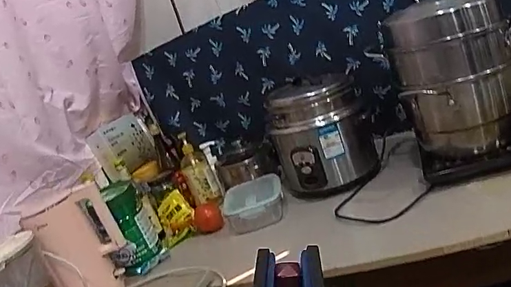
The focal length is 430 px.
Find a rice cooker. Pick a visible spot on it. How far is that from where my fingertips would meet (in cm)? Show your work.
Where the fingertips would meet: pixel (293, 275), depth: about 12.9 cm
Rice cooker: pixel (319, 128), depth: about 97.4 cm
Forward = object depth - fingertip depth = 97.4 - 12.9 = 84.5 cm
Right of the fingertips: about 6.6 cm
Down from the fingertips: about -10.4 cm
Straight-line distance = sqrt(forward^2 + right^2 + down^2) = sqrt(84.5^2 + 6.6^2 + (-10.4)^2) = 85.4 cm
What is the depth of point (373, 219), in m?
0.841
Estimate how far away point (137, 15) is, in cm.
136.1
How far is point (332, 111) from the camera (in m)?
0.982
